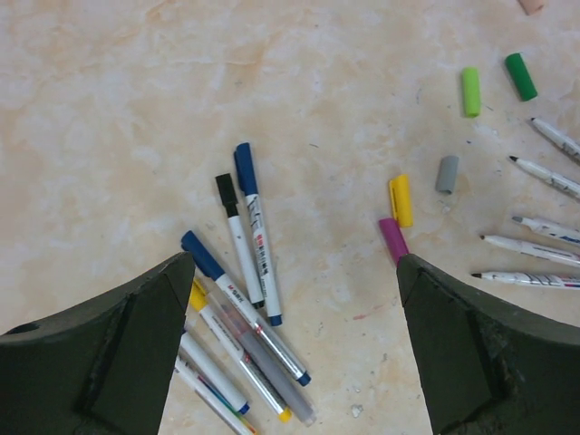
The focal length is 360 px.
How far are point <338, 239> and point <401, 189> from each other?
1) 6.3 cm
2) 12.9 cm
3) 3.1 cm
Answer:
1
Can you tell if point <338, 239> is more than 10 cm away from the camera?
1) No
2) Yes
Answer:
2
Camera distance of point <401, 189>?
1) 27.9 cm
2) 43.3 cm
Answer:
1
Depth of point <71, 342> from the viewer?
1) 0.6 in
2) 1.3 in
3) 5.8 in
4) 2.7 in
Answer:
4
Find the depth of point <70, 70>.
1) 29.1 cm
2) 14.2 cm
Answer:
1
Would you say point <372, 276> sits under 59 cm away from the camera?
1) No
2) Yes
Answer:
2
